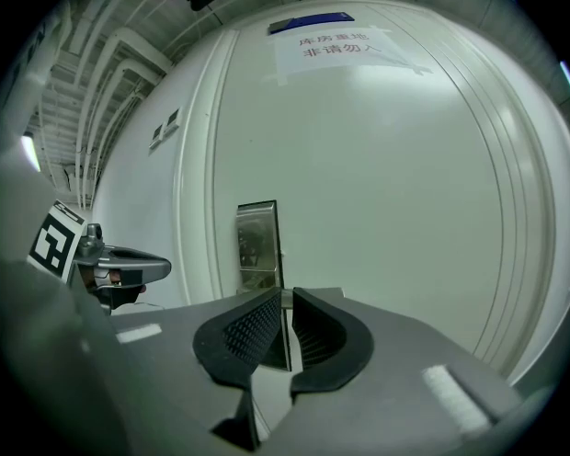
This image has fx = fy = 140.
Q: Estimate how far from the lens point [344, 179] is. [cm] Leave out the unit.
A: 17.5
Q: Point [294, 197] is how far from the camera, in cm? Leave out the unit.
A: 19.8
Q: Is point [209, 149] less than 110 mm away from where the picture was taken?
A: no
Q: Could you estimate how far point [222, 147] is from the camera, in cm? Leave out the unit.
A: 24.0
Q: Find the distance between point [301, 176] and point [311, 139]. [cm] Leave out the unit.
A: 6.2
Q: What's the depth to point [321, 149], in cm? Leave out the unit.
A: 18.3
